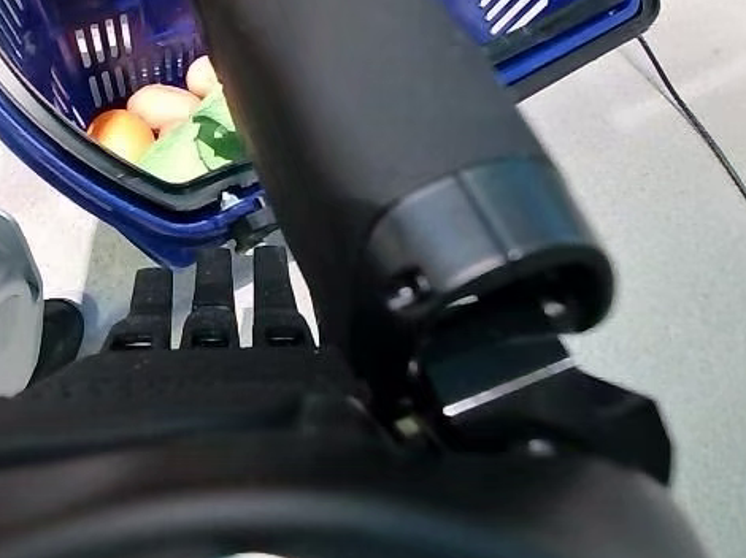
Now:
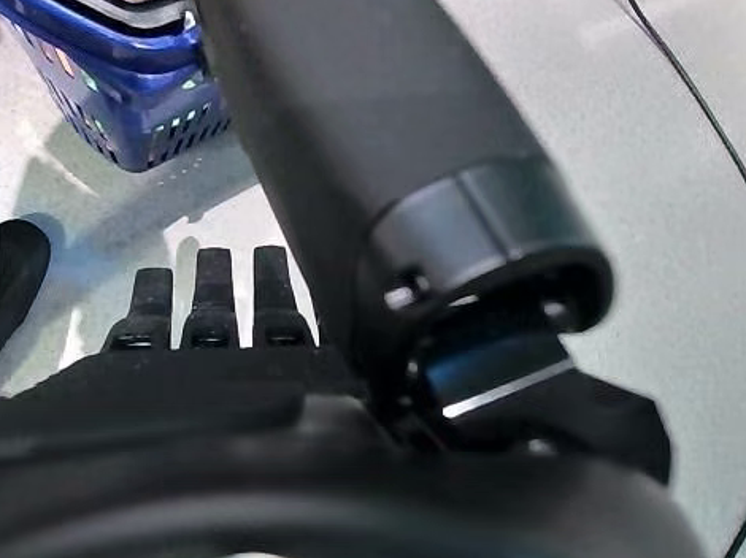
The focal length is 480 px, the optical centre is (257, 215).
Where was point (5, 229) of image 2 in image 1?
[46, 310]
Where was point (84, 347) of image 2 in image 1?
hidden
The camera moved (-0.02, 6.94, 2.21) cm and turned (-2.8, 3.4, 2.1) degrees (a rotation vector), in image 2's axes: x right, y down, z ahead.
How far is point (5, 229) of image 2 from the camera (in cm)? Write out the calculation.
In image 1: (46, 310)
Lens distortion: small
With the camera's turn undone = (46, 310) rotated by (2.8, -3.4, -2.1) degrees = (16, 296)
Disparity in y = 296 - 229 = 67 px
Pixels from centre = 296 - 215 = 81 px
Depth = (focal length * move down - pixels from centre * move ahead) / disparity = (480 * 6.94 - 81 * 2.21) / 67 = (3331.2 - 179.01) / 67 = 3152.19 / 67 = 47.0 cm
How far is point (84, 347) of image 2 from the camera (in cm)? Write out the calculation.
In image 1: hidden, so can't triangulate
Depth by eye ≈ 48.1 cm
